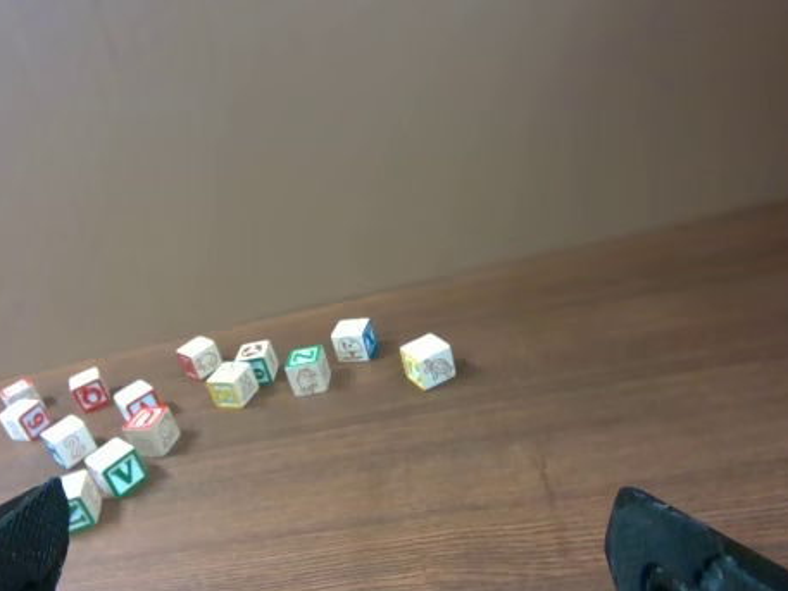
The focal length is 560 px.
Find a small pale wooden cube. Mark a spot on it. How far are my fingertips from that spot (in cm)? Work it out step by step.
Where the fingertips would meet: pixel (336, 513), depth ≈ 9.5 cm
Small pale wooden cube: pixel (69, 440), depth ≈ 47.4 cm
Forward = object depth − fingertip depth = 47.4 − 9.5 = 37.9 cm
Right of the fingertips ≈ -22.8 cm
Down from the fingertips ≈ 7.8 cm
Distance = √(forward² + right² + down²) = √(37.9² + (-22.8)² + 7.8²) = 44.9 cm
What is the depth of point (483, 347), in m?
0.478
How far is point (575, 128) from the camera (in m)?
0.555
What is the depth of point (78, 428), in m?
0.479
